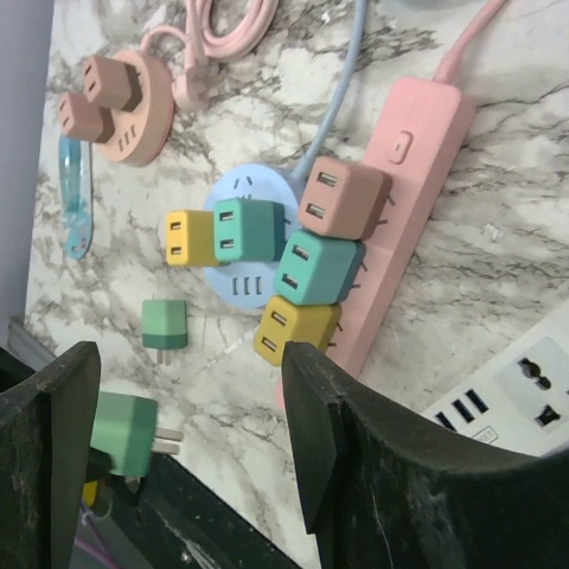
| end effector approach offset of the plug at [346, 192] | 0.131 meters |
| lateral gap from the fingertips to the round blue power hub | right 0.029 meters |
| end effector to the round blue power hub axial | 0.170 meters |
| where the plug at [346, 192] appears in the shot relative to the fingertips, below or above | above |
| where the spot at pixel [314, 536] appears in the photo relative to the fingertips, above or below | below |
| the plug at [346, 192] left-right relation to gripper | right |
